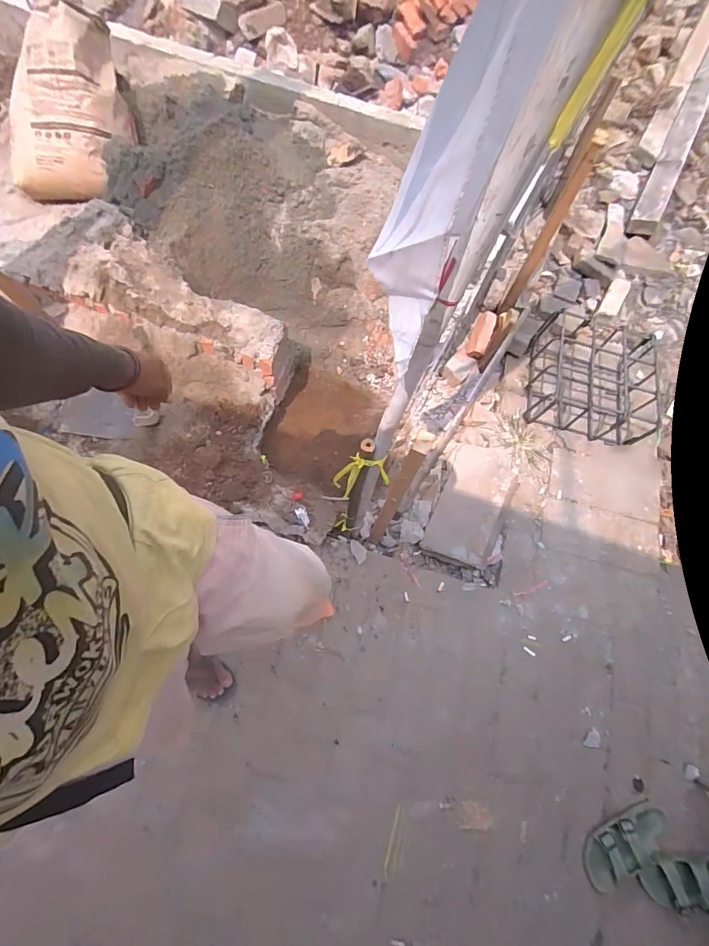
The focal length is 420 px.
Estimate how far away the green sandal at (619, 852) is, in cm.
103.8
